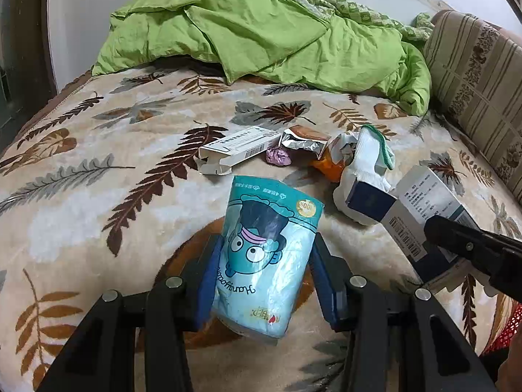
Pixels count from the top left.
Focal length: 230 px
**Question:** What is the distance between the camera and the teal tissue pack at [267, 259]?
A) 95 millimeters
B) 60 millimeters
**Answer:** A

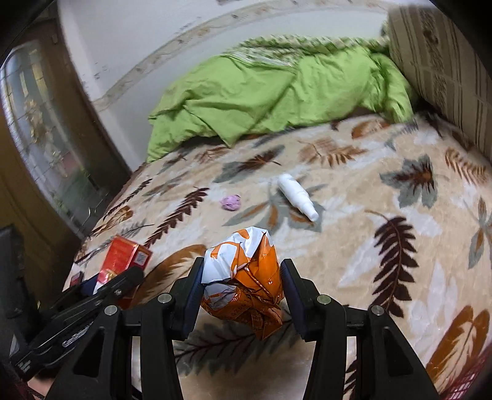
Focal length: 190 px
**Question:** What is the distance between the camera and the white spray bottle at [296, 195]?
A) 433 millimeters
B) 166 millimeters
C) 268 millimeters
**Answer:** C

